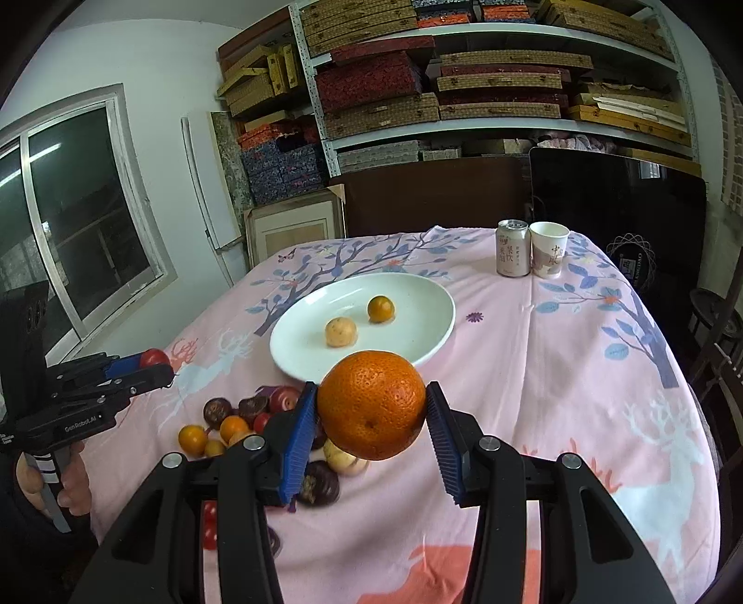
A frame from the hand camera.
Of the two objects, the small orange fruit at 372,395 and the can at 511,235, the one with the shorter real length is the small orange fruit.
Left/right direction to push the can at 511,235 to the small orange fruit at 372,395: left.
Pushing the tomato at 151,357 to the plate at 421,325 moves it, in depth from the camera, farther
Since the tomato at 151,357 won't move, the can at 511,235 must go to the left in the image to meet it.
